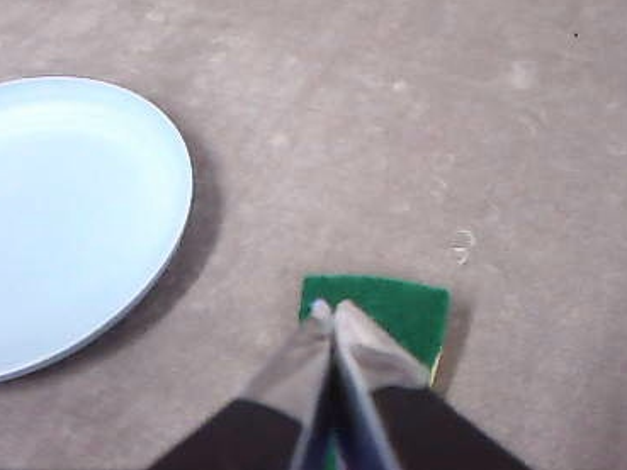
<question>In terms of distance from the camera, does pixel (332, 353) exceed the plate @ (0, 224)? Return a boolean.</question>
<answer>False</answer>
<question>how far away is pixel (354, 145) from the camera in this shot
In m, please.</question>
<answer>0.449 meters.</answer>
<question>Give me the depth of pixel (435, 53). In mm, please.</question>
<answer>490 millimeters.</answer>
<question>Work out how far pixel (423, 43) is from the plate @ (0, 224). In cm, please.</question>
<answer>28.1 centimeters.</answer>
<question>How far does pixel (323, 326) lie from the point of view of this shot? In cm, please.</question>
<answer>12.2 centimeters.</answer>
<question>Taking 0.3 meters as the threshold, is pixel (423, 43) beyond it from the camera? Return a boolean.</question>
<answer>True</answer>
